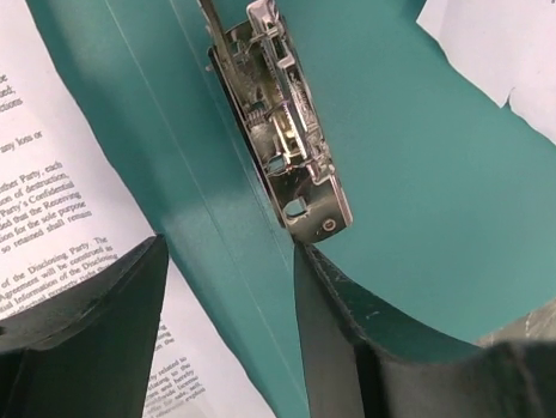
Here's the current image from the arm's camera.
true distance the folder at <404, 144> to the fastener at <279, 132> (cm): 6.3
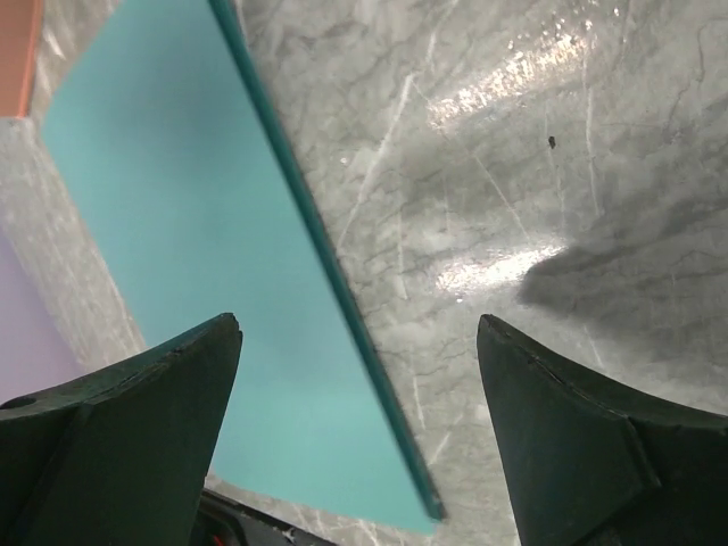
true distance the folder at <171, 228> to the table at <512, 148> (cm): 24.3
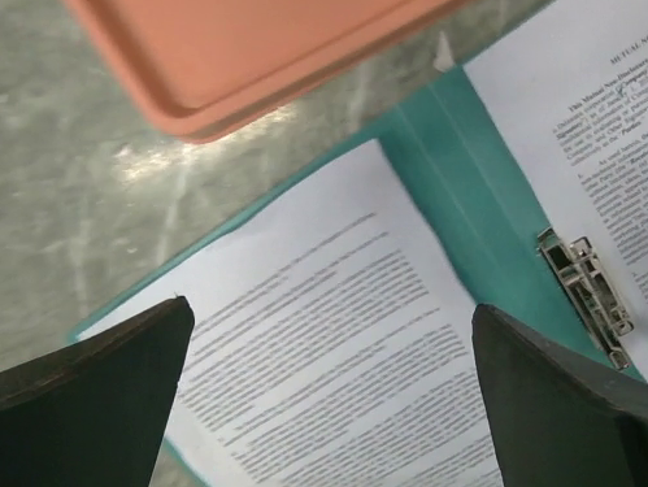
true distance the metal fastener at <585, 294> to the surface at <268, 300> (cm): 18.5
